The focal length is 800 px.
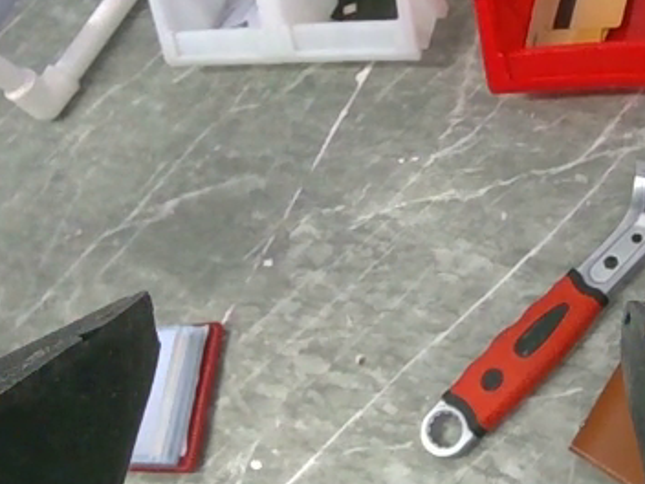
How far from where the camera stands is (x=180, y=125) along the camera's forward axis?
699 mm

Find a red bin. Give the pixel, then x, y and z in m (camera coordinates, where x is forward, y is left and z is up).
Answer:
(578, 70), at (0.483, -0.161, 0.108)

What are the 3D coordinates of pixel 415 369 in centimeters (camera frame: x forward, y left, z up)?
(49.5, -5.9, -7.9)

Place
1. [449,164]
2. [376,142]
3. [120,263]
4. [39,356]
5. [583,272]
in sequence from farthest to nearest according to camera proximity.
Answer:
[120,263] > [376,142] > [449,164] > [583,272] > [39,356]

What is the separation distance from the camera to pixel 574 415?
435mm

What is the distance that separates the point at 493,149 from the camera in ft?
1.739

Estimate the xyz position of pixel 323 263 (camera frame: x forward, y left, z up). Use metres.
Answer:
(0.563, -0.002, -0.014)

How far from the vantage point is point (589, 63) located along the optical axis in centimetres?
47.7

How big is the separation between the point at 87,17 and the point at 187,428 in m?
0.483

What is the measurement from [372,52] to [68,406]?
50.1 cm

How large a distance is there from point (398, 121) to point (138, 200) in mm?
239

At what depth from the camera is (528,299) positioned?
476 millimetres

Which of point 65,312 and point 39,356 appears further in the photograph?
point 65,312

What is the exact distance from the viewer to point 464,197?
1.729 feet

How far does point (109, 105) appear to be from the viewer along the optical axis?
0.759 m

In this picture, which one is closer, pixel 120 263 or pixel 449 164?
pixel 449 164

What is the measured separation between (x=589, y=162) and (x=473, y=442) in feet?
0.621

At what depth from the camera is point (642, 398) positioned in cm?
13.0
